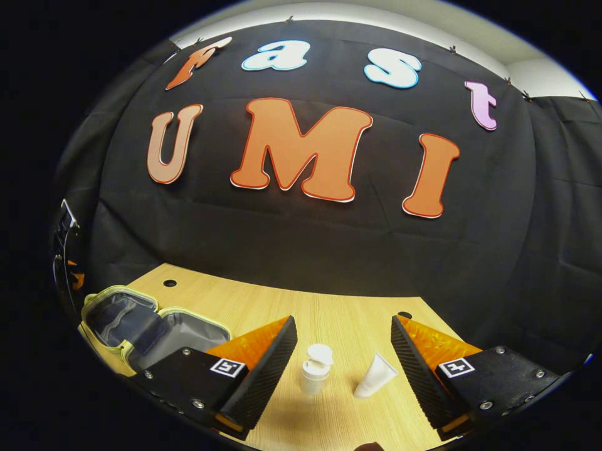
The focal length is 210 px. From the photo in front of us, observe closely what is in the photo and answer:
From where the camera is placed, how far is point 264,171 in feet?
1.812

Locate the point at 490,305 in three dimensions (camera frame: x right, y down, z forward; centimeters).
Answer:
(95.1, 48.0, 61.0)

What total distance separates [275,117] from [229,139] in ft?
0.508

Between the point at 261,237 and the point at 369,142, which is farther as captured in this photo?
the point at 261,237

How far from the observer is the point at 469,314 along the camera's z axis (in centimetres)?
65.2

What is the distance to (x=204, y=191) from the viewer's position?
23.12 inches

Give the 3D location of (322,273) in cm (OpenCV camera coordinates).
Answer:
(6.7, 18.2, 65.5)

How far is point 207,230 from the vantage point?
24.93 inches

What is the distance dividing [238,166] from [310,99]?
0.985 ft

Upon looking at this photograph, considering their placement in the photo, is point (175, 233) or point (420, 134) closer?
point (420, 134)

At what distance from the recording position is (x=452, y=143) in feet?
1.511

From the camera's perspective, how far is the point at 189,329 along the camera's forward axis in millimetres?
398

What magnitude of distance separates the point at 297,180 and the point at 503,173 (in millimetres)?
791

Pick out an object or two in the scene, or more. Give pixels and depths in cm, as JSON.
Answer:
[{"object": "table", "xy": [340, 313], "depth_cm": 57.8}]

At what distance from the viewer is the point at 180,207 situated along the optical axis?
24.08 inches

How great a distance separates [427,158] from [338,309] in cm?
62.1

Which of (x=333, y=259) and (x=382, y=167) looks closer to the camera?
(x=382, y=167)

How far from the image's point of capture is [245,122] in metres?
0.508
